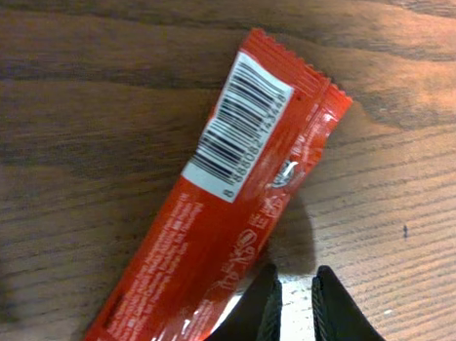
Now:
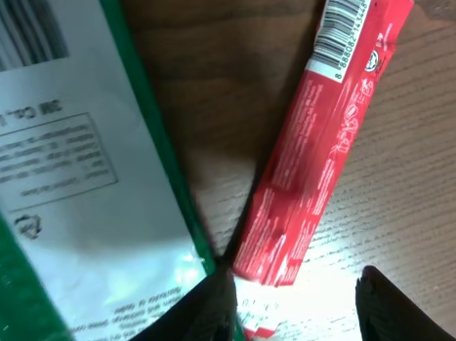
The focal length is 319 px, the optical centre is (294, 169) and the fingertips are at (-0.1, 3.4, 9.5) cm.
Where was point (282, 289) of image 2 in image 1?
out of view
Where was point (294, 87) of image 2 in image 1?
[167, 191]
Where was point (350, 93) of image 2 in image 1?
[245, 215]
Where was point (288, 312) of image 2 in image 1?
out of view
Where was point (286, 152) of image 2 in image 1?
[135, 292]
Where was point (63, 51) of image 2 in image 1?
out of view
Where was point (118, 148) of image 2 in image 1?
out of view
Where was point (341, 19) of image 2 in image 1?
[242, 114]
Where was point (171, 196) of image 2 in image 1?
out of view
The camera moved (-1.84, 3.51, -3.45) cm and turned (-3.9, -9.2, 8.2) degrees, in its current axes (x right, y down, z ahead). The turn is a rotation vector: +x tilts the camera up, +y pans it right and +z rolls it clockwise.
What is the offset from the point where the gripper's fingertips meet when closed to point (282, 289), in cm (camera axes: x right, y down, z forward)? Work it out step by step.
Match in image 1: out of view, so can't triangulate
Depth by eye: about 13.8 cm
Right of the camera = (x - centre x) * depth / focal length = (282 - 294) * 13.8 / 319 = -0.5 cm
Down from the camera = (y - centre y) * depth / focal length = (289 - 169) * 13.8 / 319 = 5.2 cm
From the fingertips = (right, down, depth) - fingertips = (-0.5, 5.2, 13.8) - (-0.1, 3.4, 9.5) = (-0.4, 1.8, 4.3) cm
Would closing now pinch that exact spot? no
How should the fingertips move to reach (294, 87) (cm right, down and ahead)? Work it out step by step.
Match in image 1: (167, 191)
Lens distortion: small
Without the rotation = (167, 191) rotated by (3.9, 9.2, -8.2) degrees = (226, 182)
Disparity in y = 182 - 87 = 95 px
Pixels from centre = 182 - 169 = 13 px
Depth = (focal length * move down - pixels from centre * move ahead) / disparity = (319 * 3.51 - 13 * (-3.45)) / 95 = (1119.69 - (-44.85)) / 95 = 1164.54 / 95 = 12.3 cm
Right of the camera = (x - centre x) * depth / focal length = (294 - 294) * 12.3 / 319 = 0.0 cm
Down from the camera = (y - centre y) * depth / focal length = (87 - 169) * 12.3 / 319 = -3.2 cm
From the fingertips = (right, down, depth) - fingertips = (0.0, -3.2, 12.3) - (-0.1, 3.4, 9.5) = (0.1, -6.6, 2.8) cm
Would closing now pinch that exact spot? no
